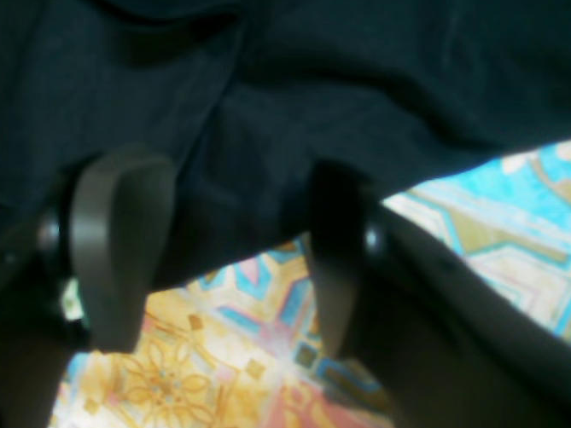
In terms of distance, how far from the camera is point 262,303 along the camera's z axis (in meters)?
0.20

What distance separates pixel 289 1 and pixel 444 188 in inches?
3.40

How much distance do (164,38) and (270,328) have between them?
0.13 metres

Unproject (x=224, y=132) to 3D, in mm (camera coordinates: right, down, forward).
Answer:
(-24, -31, 177)

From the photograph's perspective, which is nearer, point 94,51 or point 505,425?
point 505,425

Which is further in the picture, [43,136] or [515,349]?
[43,136]

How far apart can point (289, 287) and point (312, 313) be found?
0.01m

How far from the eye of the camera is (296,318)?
196 millimetres

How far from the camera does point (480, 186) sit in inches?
6.89

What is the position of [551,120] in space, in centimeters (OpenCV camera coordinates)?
(8.8, -3.1, 17.1)

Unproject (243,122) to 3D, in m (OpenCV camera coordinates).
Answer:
(-0.016, -0.034, 0.175)

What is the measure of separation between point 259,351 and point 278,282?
0.03 m

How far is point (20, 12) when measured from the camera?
0.670 ft

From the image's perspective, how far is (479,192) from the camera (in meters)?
0.18

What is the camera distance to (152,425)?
214mm

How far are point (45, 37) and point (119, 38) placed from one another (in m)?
0.04

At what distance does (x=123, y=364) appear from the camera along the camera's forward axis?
21.8 cm

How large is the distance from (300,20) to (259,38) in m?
0.02

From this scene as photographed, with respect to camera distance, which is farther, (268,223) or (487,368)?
(268,223)

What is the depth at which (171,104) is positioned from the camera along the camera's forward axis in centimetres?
18.4

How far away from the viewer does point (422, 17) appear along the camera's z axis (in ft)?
0.53
